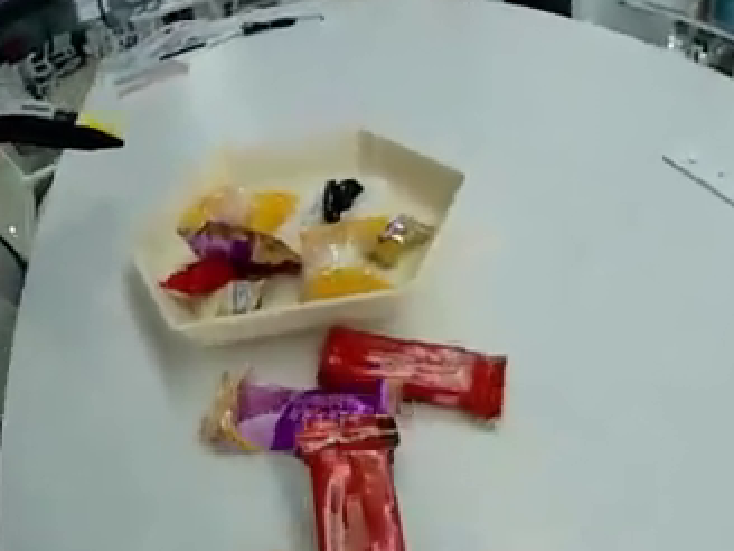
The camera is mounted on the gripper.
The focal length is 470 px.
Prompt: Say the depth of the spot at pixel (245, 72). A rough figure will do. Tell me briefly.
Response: Looks like 728 mm.

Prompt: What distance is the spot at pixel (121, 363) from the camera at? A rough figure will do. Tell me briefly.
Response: Maybe 246 mm.

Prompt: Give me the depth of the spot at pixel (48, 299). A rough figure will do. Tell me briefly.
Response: Around 308 mm.

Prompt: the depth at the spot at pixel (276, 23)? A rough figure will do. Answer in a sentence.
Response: The spot at pixel (276, 23) sits about 1078 mm away.

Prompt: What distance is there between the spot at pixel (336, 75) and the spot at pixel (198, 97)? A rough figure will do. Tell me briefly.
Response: Looks like 210 mm.

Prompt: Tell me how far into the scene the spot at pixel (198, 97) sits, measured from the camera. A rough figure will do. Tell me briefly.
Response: Close to 649 mm.

